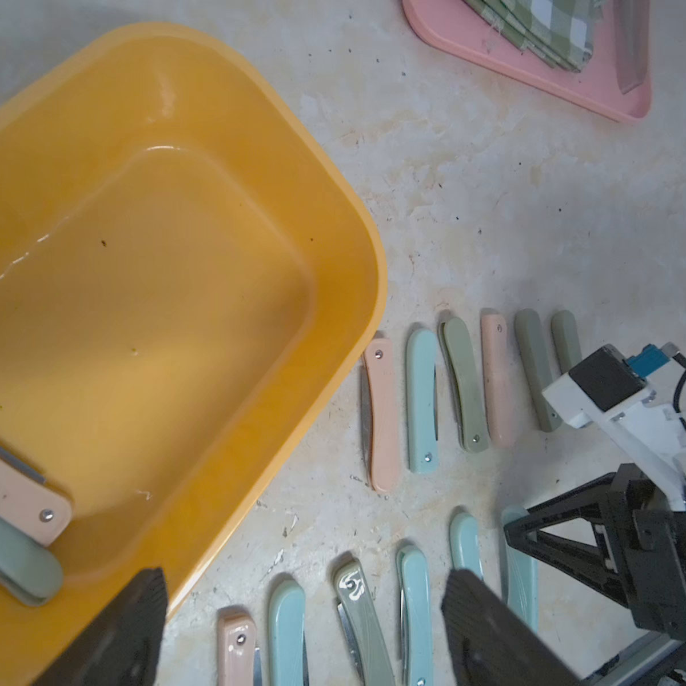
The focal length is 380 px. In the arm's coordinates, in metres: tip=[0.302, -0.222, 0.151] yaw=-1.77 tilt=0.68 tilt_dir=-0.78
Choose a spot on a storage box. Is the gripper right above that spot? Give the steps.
Storage box: at (255, 135)
Spot straight below the gripper: (201, 478)
Offset right in the picture ≈ 0.018 m
Offset up in the picture ≈ 0.161 m
Picture right, in the arm's axes = (cos(yaw), sin(yaw)) = (cos(-1.77), sin(-1.77)) = (-0.198, -0.980)
Picture up, in the arm's axes = (-sin(yaw), cos(yaw)) = (0.980, -0.198)
Move = offset right × picture right + offset up × picture up = 0.018 × (-0.198, -0.980) + 0.161 × (0.980, -0.198) = (0.154, -0.050) m
New position = tip + move = (0.302, -0.222) + (0.154, -0.050) = (0.456, -0.272) m
Length of the move = √(0.154² + (-0.050)²) = 0.162 m
Lined up (within 0.02 m)? 0.162 ≥ 0.02, so no
